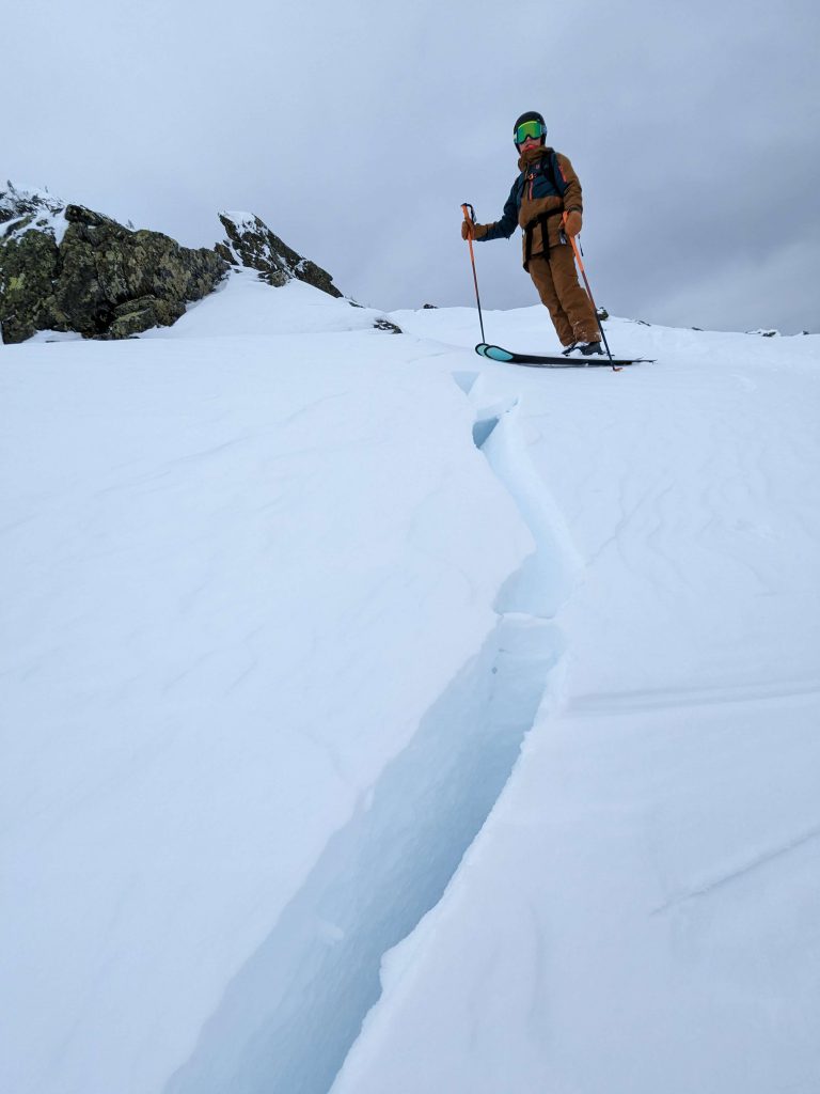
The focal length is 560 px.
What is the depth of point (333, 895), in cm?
148.8
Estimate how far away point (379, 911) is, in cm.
154.5
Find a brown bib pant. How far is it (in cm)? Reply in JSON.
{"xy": [564, 295], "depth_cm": 419.9}
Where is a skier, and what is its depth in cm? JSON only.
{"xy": [547, 233], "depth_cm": 410.4}
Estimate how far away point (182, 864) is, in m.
1.446
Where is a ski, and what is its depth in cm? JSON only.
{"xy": [554, 360], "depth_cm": 428.4}
